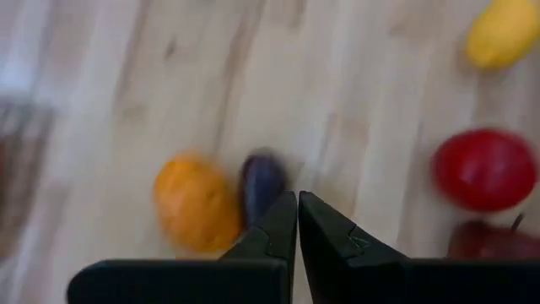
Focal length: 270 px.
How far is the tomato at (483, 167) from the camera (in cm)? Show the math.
Real size ≈ 6.3 cm
Edge pixels: (476, 130), (493, 211)
Apparent size = sqrt((493 - 476)^2 + (211 - 130)^2) = 83 px
Depth = focal length * real size / apparent size = 270 * 6.3 / 83 = 20.5 cm
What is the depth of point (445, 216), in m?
0.251
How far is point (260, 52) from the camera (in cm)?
27.8
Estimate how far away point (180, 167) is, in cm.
22.4
